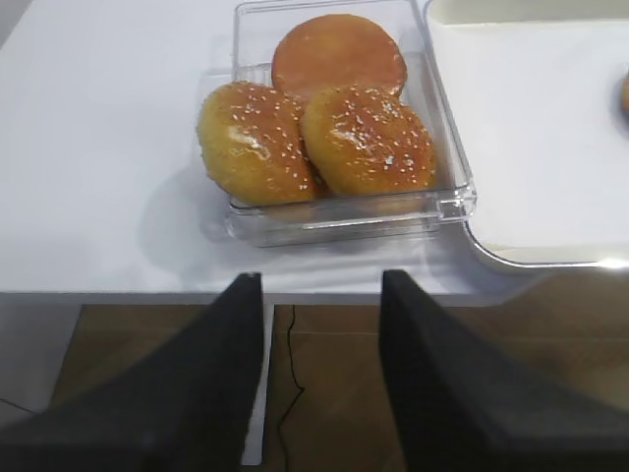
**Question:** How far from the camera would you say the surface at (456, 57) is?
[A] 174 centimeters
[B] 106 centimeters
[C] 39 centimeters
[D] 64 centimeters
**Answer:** [C] 39 centimeters

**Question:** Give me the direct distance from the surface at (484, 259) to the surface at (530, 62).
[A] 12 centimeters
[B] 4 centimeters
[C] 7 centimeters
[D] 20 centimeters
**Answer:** [D] 20 centimeters

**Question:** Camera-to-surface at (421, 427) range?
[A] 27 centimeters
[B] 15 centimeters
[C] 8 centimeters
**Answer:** [C] 8 centimeters

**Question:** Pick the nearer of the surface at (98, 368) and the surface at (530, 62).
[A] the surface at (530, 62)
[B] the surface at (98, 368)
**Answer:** [A] the surface at (530, 62)

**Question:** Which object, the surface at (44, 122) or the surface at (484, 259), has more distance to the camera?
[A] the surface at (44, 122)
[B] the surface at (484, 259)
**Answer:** [A] the surface at (44, 122)

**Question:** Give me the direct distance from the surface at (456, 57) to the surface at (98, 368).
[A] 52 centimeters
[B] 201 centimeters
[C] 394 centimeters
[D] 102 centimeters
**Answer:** [D] 102 centimeters

